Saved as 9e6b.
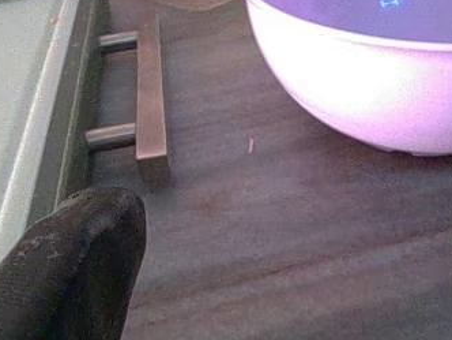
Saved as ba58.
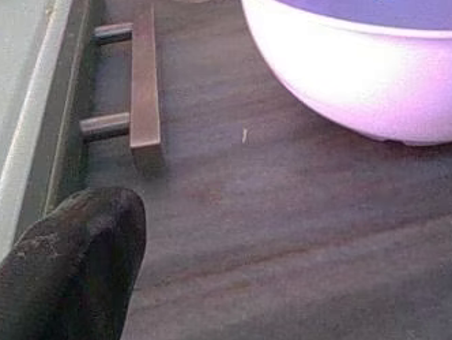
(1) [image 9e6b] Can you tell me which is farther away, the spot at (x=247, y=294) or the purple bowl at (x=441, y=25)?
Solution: It would be the purple bowl at (x=441, y=25).
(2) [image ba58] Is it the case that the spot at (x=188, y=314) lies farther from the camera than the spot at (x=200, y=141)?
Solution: Nope
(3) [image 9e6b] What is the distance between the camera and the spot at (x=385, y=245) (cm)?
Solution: That's 16.3 centimetres.
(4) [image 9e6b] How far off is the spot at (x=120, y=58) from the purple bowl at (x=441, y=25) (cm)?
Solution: 15.1 centimetres or so.
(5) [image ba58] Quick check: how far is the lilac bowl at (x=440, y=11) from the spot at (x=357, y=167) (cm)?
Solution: I get 9.7 centimetres.
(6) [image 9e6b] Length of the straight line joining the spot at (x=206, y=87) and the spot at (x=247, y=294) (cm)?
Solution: I'd say 12.1 centimetres.
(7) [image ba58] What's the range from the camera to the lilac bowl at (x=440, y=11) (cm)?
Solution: I'd say 23.9 centimetres.
